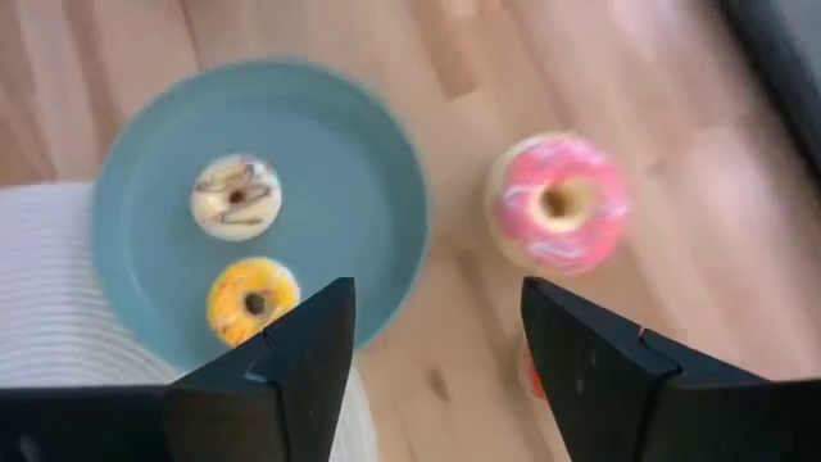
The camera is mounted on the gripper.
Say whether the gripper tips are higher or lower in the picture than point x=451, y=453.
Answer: higher
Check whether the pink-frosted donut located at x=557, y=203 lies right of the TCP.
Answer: yes
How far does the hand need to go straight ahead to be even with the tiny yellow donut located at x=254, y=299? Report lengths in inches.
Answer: 3.8
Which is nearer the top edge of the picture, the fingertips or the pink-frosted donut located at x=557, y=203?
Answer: the pink-frosted donut located at x=557, y=203
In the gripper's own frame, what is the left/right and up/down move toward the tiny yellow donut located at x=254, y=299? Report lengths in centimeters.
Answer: left by 9.2, down by 5.6
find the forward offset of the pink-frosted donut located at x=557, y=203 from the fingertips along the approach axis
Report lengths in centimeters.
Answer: 13.8
